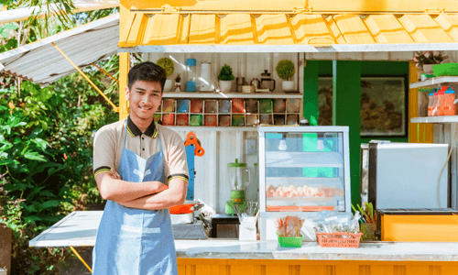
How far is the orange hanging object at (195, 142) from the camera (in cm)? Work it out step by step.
Edge pixels: (187, 133), (202, 156)
Physical size ≈ 31.3 cm
Apparent size = sqrt((202 - 187)^2 + (156 - 133)^2) = 27 px
Focal length ≈ 420 px
Depth = focal length * physical size / apparent size = 420 * 31.3 / 27 = 486.9 cm
